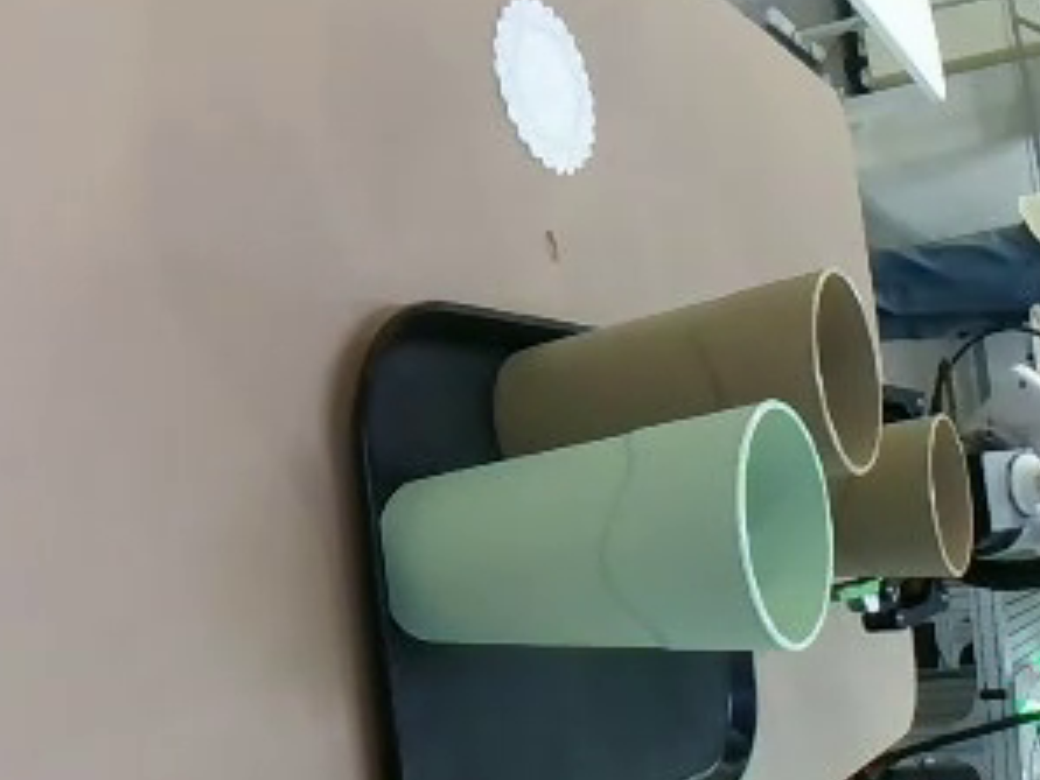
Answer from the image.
Would the tan cup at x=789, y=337 be on the left or right hand side of a person looking over the camera's shoulder?
=> Right.
Should a rope on the tan cup be pulled leftwards to centre it in the frame?
=> Yes.
